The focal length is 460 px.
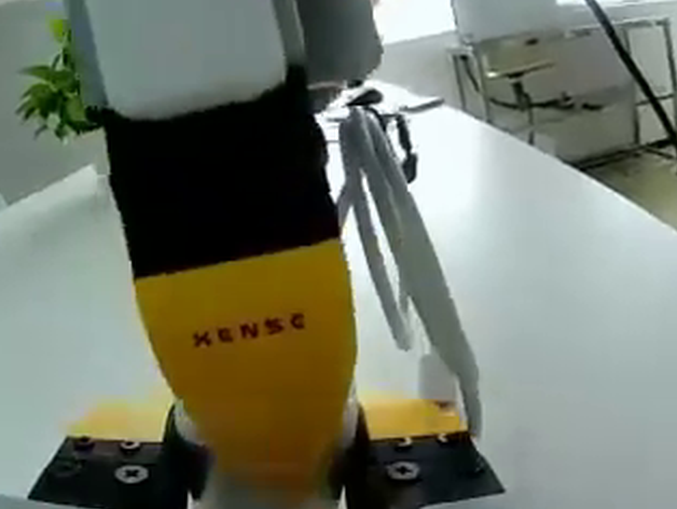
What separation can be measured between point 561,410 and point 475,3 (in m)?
2.26

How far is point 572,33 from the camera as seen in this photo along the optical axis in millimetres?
1951

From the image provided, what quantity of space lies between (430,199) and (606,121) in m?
2.38

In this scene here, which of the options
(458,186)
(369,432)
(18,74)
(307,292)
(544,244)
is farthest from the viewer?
(18,74)

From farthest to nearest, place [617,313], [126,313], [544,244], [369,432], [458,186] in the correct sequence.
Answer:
[458,186], [126,313], [544,244], [617,313], [369,432]

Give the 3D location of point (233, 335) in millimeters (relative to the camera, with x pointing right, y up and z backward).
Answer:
(-14, -12, -63)

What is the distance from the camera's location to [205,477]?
87mm

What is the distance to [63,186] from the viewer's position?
1074 millimetres

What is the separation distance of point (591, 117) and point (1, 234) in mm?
2591

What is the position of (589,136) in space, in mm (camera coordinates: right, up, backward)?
(1412, 573, -2183)

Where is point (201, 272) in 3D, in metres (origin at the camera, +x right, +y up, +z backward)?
(-0.018, -0.003, -0.059)

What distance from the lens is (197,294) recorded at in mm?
60

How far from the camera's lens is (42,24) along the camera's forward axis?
182.6 cm

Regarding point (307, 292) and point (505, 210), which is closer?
point (307, 292)

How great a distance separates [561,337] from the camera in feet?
0.62

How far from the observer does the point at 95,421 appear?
8.7 cm

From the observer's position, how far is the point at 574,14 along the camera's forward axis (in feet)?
6.41

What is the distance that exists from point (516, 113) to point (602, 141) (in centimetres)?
61.9

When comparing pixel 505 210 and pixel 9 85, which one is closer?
pixel 505 210

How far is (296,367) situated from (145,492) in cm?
3.6

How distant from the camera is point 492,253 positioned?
275 mm

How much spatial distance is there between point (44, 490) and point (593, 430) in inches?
6.49

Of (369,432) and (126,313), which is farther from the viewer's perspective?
(126,313)
